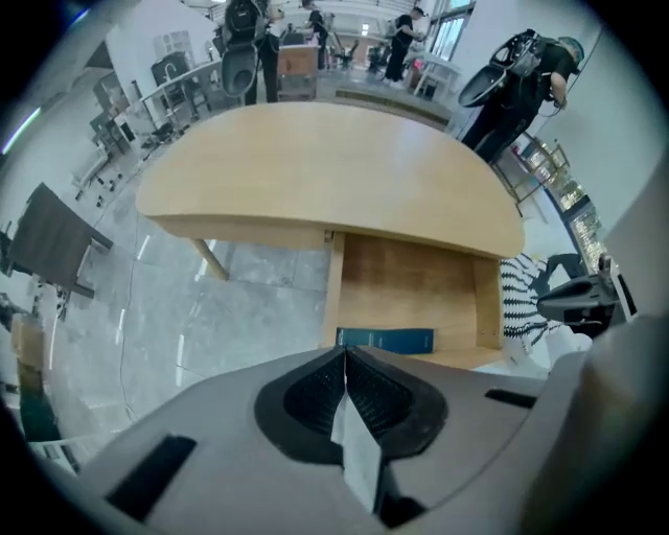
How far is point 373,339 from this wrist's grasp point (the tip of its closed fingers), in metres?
0.13

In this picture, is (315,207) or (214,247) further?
(214,247)

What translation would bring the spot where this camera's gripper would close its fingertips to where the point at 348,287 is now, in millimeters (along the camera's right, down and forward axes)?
(7, -19, 155)

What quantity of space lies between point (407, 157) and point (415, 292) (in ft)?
0.87

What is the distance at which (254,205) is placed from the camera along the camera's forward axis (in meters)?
0.18

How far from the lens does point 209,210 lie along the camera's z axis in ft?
0.56

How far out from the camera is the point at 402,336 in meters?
0.23

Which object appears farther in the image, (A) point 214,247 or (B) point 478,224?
(A) point 214,247

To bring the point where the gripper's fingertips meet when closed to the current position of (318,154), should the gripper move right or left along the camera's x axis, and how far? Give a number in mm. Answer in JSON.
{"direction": "left", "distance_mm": 44}

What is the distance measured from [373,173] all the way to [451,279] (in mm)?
259

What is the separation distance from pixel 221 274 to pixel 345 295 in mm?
545

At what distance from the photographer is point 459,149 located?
346 mm

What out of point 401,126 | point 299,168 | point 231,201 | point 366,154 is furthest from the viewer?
point 401,126

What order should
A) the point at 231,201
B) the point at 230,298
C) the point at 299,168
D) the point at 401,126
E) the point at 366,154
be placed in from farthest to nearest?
1. the point at 230,298
2. the point at 401,126
3. the point at 366,154
4. the point at 299,168
5. the point at 231,201

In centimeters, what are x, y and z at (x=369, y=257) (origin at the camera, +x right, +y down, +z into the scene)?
(5.4, -1.8, 28.5)

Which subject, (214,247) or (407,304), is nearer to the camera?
(407,304)

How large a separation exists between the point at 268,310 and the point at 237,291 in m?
0.15

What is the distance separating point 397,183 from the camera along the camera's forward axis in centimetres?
22.2

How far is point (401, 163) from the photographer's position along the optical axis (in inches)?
9.81

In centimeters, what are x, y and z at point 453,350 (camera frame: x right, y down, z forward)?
(22.4, 16.5, 25.4)

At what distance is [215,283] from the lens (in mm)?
555

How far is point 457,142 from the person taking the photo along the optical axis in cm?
37.7

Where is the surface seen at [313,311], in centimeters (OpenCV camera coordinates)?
(-10.0, 16.4, 57.0)

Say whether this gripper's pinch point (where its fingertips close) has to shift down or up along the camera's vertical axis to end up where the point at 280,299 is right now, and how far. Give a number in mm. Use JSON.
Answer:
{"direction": "down", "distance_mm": 67}

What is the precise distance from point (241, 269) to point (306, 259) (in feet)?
0.90

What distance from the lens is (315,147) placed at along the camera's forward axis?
0.24 metres

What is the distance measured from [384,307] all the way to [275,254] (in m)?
0.53
